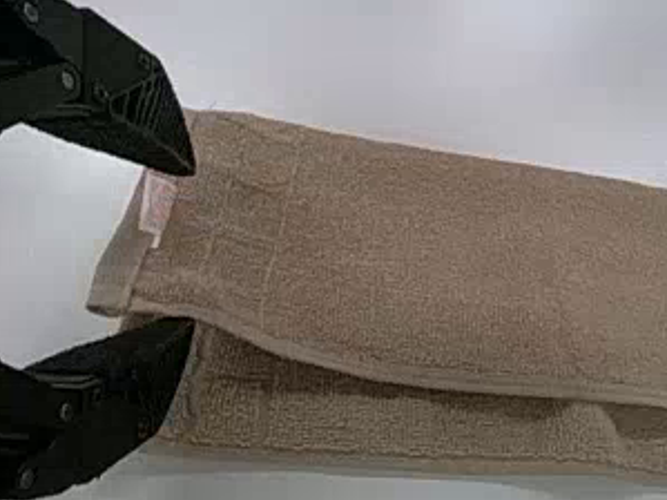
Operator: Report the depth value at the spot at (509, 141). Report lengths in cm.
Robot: Approximately 32.6 centimeters.
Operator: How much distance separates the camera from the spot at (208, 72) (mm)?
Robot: 330 millimeters.
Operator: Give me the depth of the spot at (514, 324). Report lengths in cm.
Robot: Around 23.1 centimeters.
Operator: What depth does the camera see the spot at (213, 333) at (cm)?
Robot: Maybe 22.5 centimeters.
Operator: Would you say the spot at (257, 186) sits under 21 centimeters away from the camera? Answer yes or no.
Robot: No.
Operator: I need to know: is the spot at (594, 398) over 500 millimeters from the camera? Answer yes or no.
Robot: No.
